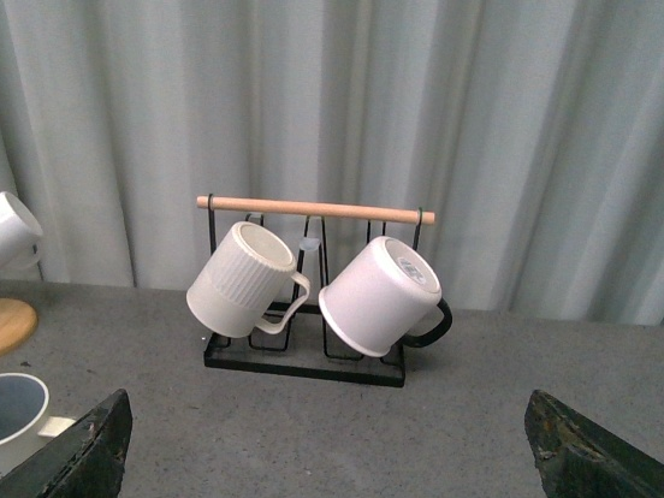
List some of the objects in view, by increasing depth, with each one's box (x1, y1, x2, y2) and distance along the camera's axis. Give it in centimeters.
1. white mug: [319, 236, 452, 357]; 43.7 cm
2. white mug: [186, 221, 310, 338]; 45.5 cm
3. black dish rack: [203, 195, 423, 387]; 58.0 cm

